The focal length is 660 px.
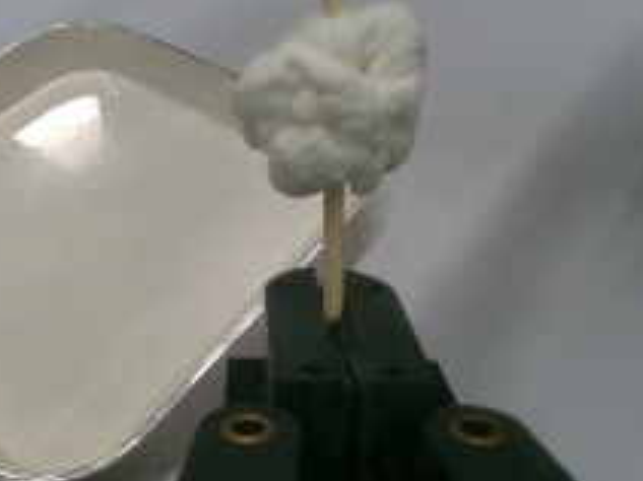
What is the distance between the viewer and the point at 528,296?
202 millimetres

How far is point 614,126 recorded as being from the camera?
0.853 ft

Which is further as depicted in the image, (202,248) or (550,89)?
(550,89)

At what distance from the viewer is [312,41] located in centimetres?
9.2

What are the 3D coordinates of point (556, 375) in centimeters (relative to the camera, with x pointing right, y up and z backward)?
(6.3, -3.7, -18.4)

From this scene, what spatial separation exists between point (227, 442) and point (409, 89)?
53 millimetres

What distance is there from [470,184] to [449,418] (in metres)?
0.17

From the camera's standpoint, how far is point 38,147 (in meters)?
0.23

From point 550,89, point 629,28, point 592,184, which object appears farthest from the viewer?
point 629,28

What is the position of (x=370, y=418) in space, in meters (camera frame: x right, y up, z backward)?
(0.006, -0.021, -0.077)

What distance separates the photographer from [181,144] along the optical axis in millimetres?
236

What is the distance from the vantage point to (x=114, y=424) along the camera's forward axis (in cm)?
16.2

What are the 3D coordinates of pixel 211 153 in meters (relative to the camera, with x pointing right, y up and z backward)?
(-0.039, 0.031, -0.234)

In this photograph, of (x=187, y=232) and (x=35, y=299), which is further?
(x=187, y=232)

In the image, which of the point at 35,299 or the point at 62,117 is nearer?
the point at 35,299

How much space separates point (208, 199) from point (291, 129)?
13.2cm

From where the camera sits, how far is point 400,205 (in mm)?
225

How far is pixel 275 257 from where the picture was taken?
0.669ft

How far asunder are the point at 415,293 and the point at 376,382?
12.5cm

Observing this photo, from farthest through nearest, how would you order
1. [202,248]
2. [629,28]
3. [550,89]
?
[629,28]
[550,89]
[202,248]

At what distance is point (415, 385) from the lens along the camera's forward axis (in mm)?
78

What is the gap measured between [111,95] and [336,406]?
0.21 meters

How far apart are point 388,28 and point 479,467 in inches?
2.28
